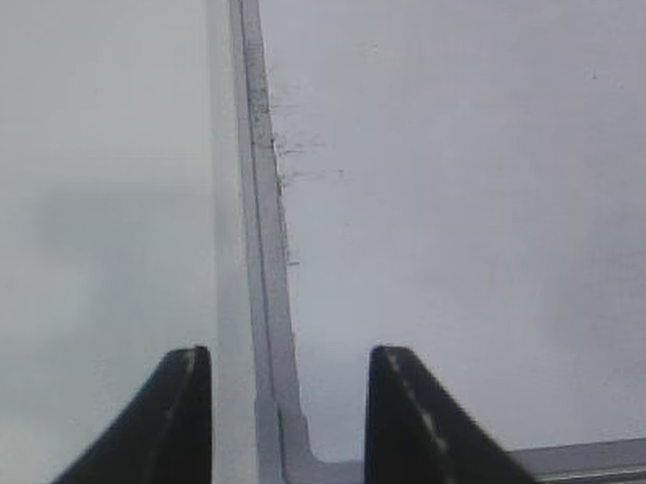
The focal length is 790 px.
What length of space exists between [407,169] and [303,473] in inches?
6.02

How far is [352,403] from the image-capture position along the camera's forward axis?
0.32 m

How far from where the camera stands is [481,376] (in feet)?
1.06

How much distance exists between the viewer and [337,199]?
0.37 metres

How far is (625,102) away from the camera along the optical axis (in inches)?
15.76

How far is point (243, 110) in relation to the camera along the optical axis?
0.41 m

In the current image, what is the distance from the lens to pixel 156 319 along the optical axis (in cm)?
34.4

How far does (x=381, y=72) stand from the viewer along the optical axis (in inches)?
16.45

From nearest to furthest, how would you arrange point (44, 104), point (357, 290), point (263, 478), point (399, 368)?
point (399, 368)
point (263, 478)
point (357, 290)
point (44, 104)

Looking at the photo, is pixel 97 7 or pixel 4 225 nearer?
pixel 4 225

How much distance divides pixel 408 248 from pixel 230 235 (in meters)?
0.08

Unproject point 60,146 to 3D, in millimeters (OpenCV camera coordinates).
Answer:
(-134, -49, 400)

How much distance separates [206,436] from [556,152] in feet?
1.00

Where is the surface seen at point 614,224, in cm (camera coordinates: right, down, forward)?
(12.8, -0.8, 36.1)

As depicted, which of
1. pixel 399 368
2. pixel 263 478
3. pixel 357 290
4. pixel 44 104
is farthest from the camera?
pixel 44 104

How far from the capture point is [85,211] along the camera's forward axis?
377 mm

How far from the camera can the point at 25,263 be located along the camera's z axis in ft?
1.18

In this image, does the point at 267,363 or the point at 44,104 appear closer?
the point at 267,363

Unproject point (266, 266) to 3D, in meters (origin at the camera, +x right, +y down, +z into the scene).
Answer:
(-0.025, 0.011, 0.354)

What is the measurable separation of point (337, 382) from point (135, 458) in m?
0.24

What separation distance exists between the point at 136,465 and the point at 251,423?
9.39 inches

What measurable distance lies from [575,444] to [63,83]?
1.007ft

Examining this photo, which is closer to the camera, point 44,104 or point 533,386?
point 533,386
